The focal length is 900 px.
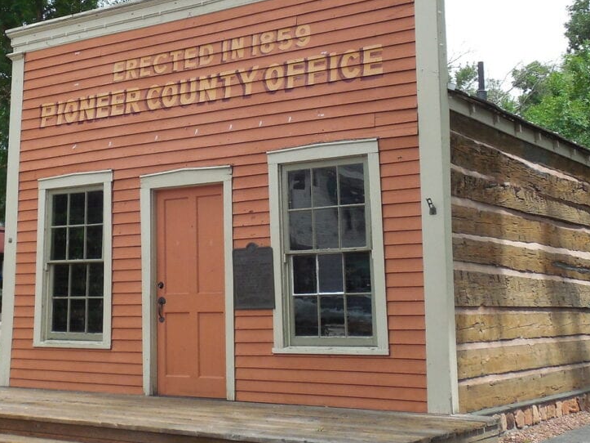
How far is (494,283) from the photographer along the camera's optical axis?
27.0 feet

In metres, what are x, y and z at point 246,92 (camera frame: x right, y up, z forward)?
(-0.47, 1.22, 8.45)

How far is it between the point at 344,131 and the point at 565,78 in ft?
56.8

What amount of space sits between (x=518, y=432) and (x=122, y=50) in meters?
5.29

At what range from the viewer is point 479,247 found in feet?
26.2

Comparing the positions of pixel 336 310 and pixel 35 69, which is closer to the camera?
pixel 336 310

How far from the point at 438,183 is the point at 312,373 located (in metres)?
1.96

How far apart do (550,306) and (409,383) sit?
2703 millimetres

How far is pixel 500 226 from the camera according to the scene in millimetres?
8507

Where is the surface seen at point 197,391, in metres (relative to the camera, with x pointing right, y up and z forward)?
(-0.93, -1.58, 8.58)

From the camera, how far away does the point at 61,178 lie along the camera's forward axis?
378 inches

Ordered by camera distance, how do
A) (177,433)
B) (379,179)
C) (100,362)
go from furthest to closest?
(100,362) > (379,179) > (177,433)

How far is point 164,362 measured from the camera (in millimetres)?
8823

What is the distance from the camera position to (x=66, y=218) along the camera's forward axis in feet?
31.6

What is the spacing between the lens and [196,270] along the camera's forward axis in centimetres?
865

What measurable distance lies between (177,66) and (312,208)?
2138 mm

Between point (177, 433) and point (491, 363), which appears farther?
point (491, 363)

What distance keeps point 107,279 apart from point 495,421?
13.2ft

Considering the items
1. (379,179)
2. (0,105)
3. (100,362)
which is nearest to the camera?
(379,179)

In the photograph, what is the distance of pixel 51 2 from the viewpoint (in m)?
21.5

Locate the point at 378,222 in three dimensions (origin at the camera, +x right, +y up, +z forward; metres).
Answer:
(0.68, 0.00, 7.62)

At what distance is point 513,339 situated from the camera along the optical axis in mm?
8509

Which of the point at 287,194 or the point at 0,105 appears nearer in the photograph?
the point at 287,194
